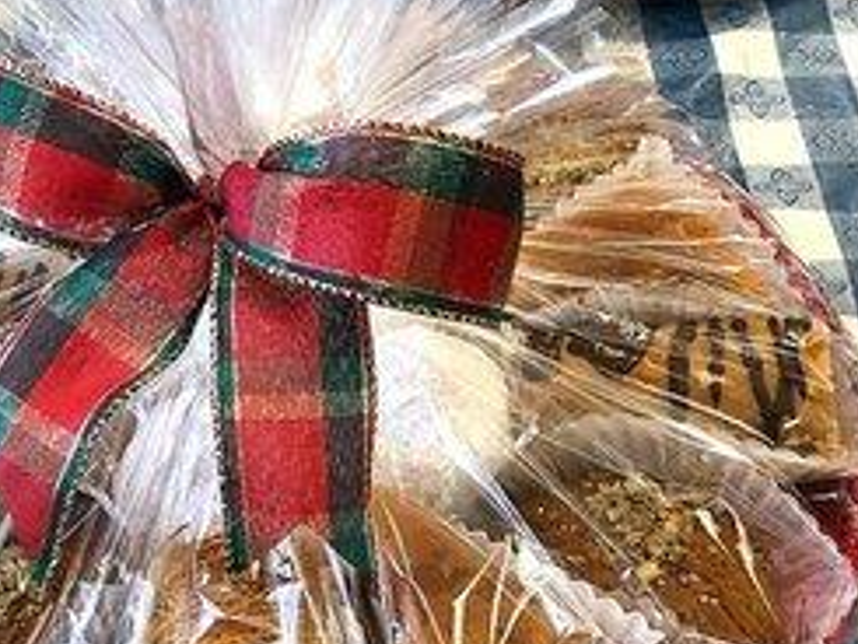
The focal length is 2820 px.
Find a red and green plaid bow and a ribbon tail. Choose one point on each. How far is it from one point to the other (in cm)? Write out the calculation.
Red and green plaid bow: at (253, 271), depth ≈ 74.9 cm
Ribbon tail: at (85, 369), depth ≈ 74.5 cm
Offset across the image ≈ 5.1 cm
Depth offset = 74.9 - 74.5 = 0.4 cm
Straight-line distance = sqrt(offset across the image^2 + depth offset^2) = sqrt(5.1^2 + 0.4^2) = 5.1 cm
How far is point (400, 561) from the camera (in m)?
0.751
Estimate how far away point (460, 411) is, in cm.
77.7
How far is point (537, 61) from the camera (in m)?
0.868
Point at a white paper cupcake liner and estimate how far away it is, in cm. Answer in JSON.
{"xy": [761, 516], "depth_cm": 78.5}
